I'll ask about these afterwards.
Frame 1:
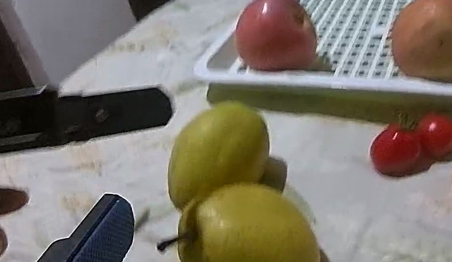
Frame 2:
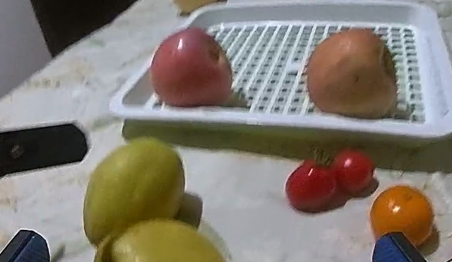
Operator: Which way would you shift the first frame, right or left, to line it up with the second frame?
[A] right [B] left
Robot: B
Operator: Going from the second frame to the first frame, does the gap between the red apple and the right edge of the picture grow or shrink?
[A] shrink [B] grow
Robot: A
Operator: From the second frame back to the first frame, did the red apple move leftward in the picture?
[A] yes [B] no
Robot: B
